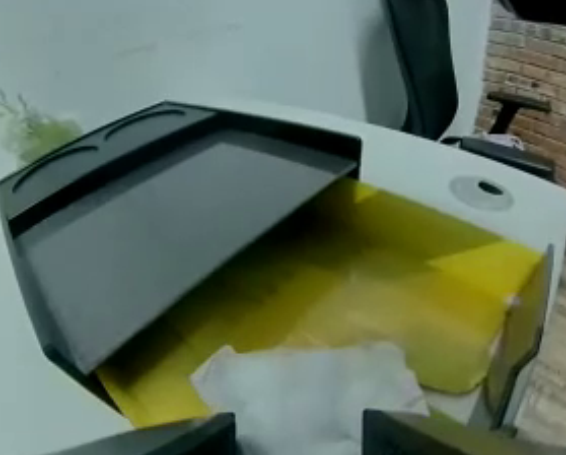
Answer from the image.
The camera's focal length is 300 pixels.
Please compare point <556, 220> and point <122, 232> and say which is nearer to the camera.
Point <122, 232>
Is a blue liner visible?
No
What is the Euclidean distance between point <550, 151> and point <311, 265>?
74.0 in
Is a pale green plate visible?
No
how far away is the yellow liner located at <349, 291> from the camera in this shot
7.4 in
